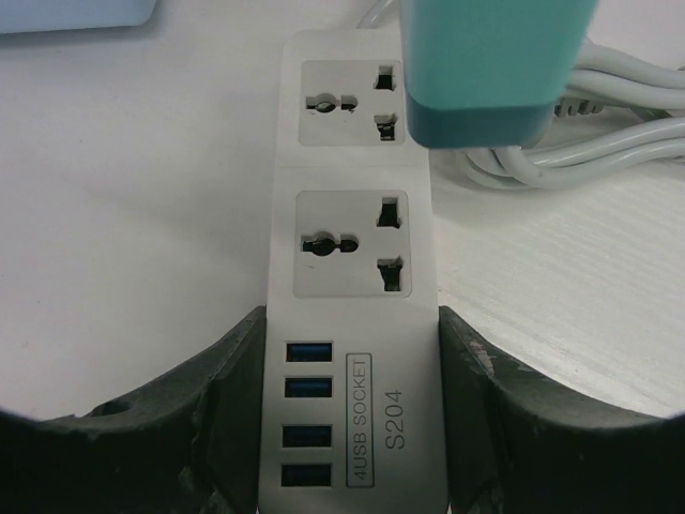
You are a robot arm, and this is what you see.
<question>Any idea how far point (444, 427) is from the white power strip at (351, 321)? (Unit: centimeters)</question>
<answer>3.8 cm</answer>
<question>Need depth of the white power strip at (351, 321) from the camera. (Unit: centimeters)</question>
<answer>12.7 cm</answer>
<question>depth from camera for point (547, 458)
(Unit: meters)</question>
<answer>0.058 m</answer>
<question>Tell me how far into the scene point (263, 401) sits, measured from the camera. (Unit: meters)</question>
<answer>0.122 m</answer>
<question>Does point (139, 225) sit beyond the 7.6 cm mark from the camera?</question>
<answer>Yes</answer>
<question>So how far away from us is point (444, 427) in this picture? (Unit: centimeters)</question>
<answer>12.3 cm</answer>
